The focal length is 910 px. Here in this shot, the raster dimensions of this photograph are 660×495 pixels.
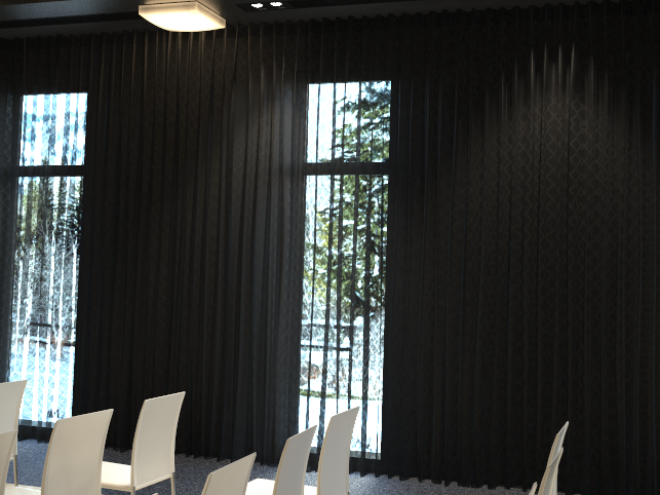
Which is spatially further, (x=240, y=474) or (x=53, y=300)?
(x=53, y=300)

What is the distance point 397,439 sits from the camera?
6.78 meters

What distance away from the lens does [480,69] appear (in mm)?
6664

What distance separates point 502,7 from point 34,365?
4.78 m

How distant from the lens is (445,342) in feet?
22.1

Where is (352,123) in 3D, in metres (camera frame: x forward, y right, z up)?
(6.95, 0.17, 0.95)

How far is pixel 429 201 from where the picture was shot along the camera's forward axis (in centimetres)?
664

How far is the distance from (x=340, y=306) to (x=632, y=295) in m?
2.09

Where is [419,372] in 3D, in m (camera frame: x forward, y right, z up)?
(6.60, 0.65, -0.90)

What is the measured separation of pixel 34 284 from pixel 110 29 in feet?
7.41

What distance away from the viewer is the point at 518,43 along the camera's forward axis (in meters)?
6.54

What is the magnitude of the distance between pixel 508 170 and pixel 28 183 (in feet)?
13.4

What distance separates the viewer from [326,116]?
7005 millimetres

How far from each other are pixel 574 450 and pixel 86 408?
154 inches

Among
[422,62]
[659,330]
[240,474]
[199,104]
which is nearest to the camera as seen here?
[240,474]

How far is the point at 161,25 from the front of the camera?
23.5 feet

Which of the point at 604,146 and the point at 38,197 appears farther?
the point at 38,197

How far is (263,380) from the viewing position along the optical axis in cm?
701

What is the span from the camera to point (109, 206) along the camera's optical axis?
7579 mm

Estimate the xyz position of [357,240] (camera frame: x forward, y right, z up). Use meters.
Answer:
(6.82, 0.21, 0.05)

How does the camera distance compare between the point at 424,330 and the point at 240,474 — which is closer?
the point at 240,474

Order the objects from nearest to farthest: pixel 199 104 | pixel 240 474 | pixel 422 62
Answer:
pixel 240 474
pixel 422 62
pixel 199 104

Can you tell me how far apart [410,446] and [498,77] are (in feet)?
9.10
